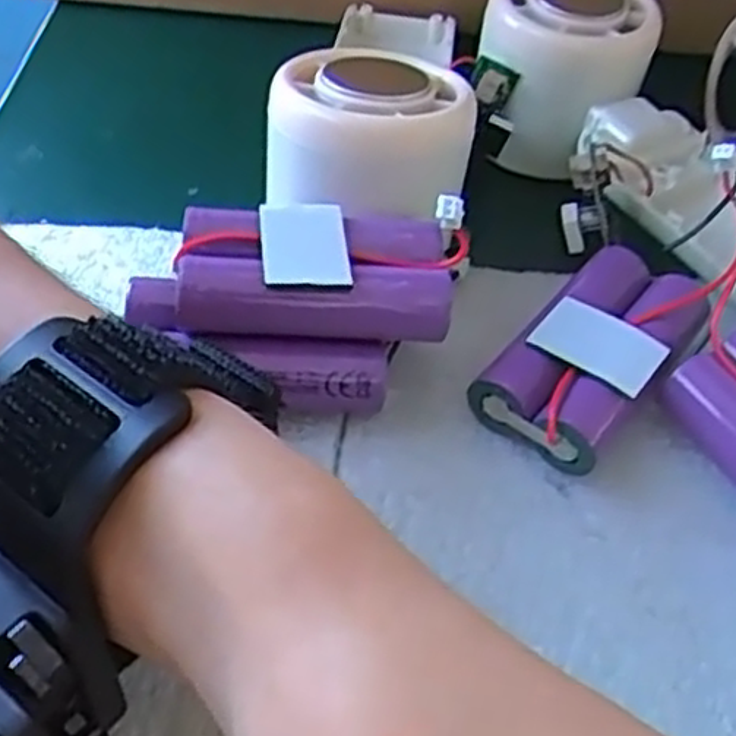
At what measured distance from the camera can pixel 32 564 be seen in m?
0.163

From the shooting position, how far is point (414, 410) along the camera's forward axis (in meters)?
0.253

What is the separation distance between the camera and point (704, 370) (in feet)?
0.805

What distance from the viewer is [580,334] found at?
0.811 ft

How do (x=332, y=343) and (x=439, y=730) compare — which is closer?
(x=439, y=730)

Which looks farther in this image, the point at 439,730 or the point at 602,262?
the point at 602,262

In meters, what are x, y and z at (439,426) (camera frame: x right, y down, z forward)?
(0.018, 0.015, 0.251)

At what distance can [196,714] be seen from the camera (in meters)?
0.194

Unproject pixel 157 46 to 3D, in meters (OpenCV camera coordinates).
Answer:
(-0.084, -0.129, 0.381)

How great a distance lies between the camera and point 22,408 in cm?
15.2

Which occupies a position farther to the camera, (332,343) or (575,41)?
(575,41)

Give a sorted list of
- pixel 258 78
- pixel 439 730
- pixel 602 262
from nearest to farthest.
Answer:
pixel 439 730 < pixel 602 262 < pixel 258 78

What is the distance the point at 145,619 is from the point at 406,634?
0.149ft

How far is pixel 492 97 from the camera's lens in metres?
0.313

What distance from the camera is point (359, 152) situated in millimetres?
242

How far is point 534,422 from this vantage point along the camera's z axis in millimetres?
237

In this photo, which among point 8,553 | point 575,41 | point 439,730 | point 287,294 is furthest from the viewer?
point 575,41

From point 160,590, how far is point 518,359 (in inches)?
5.04

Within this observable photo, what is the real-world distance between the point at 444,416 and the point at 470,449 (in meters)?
0.011

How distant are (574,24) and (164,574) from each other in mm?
232

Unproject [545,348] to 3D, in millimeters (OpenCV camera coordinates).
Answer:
(44, -5, 244)

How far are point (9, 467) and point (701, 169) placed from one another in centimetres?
24.4
